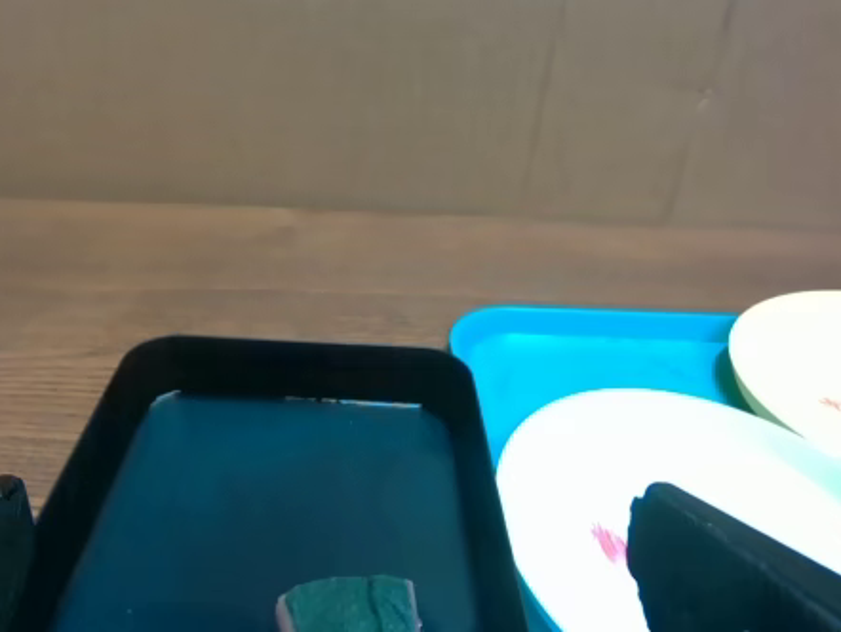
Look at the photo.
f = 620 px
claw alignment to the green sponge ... Right by 0.2cm and down by 13.1cm.
